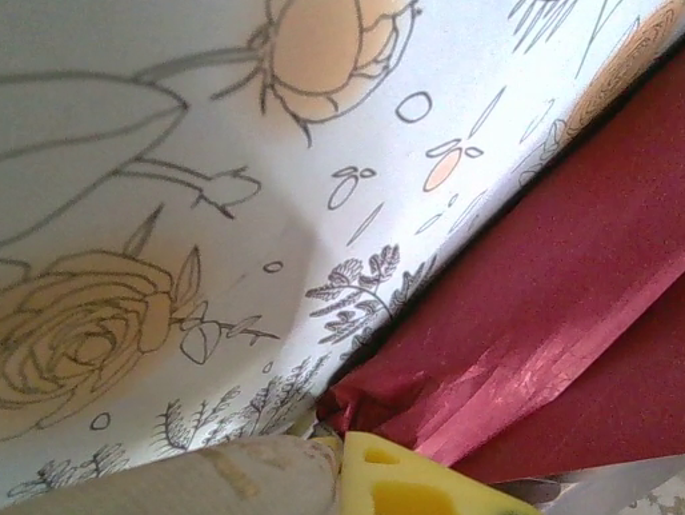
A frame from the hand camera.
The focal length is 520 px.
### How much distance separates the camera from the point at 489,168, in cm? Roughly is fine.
about 11 centimeters

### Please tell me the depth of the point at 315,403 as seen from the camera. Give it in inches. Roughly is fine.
about 6 inches

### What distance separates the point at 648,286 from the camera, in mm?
about 122 millimeters

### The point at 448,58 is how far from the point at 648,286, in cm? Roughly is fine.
about 9 centimeters

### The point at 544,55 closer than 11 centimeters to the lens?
yes

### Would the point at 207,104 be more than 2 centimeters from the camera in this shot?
yes

